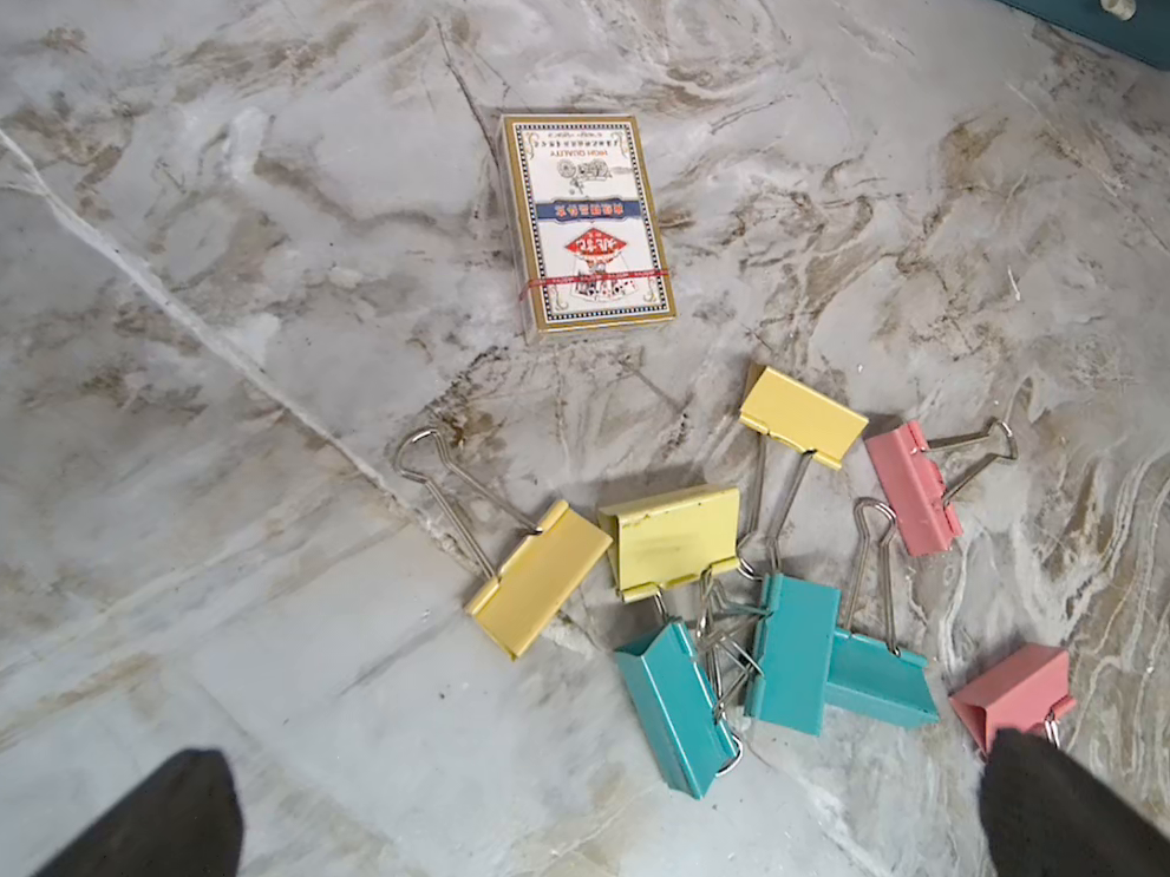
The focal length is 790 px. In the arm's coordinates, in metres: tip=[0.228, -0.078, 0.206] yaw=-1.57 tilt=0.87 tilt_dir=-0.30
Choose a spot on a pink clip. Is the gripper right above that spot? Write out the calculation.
Pink clip: at (1014, 694)
Going straight down, the gripper lands at: (419, 693)
Offset right in the image ≈ 0.235 m
Offset up in the image ≈ -0.004 m
Image right, in the arm's axes = (cos(yaw), sin(yaw)) = (cos(-1.57), sin(-1.57)) = (0.001, -1.000)
Image up, in the arm's axes = (-sin(yaw), cos(yaw)) = (1.000, 0.001)
Move = offset right · image right + offset up · image up = 0.235 · (0.001, -1.000) + (-0.004) · (1.000, 0.001) = (-0.004, -0.235) m
Goal = tip + move = (0.228, -0.078) + (-0.004, -0.235) = (0.224, -0.313) m
Distance to move = √((-0.004)² + (-0.235)²) = 0.235 m
Lined up (within 0.02 m)? 0.235 ≥ 0.02, so no
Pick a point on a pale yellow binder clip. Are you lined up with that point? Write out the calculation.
Pale yellow binder clip: at (525, 590)
Going straight down, the gripper lands at: (419, 693)
Offset right in the image ≈ 0.032 m
Offset up in the image ≈ 0.031 m
Image right, in the arm's axes = (cos(yaw), sin(yaw)) = (cos(-1.57), sin(-1.57)) = (0.001, -1.000)
Image up, in the arm's axes = (-sin(yaw), cos(yaw)) = (1.000, 0.001)
Move = offset right · image right + offset up · image up = 0.032 · (0.001, -1.000) + 0.031 · (1.000, 0.001) = (0.031, -0.032) m
Goal = tip + move = (0.228, -0.078) + (0.031, -0.032) = (0.259, -0.110) m
Distance to move = √(0.031² + (-0.032)²) = 0.045 m
Lined up (within 0.02 m)? 0.045 ≥ 0.02, so no
